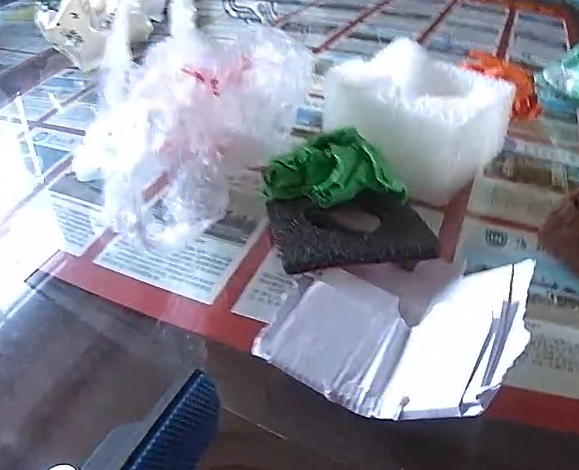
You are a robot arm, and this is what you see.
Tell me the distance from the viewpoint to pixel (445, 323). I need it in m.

0.170 m.

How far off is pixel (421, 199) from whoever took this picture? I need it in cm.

26.2 cm.

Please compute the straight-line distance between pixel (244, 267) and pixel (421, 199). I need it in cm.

10.2 cm.

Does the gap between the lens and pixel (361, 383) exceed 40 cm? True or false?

False.

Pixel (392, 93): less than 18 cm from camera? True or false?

False.

